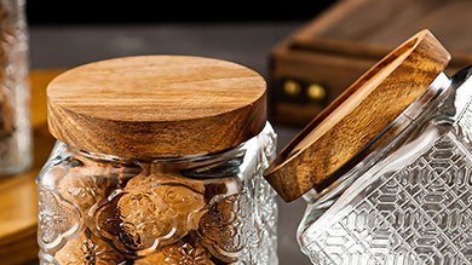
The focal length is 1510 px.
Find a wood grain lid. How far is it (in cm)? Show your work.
Position in the image: (157, 107)
Edges: (49, 109), (264, 104)
Apparent span = √((264 − 49)² + (109 − 104)²) = 215 px
True span ≈ 8.7 cm
Distance from the camera = focal length × true span / apparent span = 1510 × 8.7 / 215 = 61.1 cm
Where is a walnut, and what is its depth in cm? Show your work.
Position in the image: (150, 212)
Edges: (101, 231), (202, 191)
Apparent span = √((202 − 101)² + (231 − 191)²) = 109 px
True span ≈ 4.5 cm
Distance from the camera = focal length × true span / apparent span = 1510 × 4.5 / 109 = 62.3 cm
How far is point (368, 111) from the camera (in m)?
0.599
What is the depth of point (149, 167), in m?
0.615
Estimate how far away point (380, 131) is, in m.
0.605
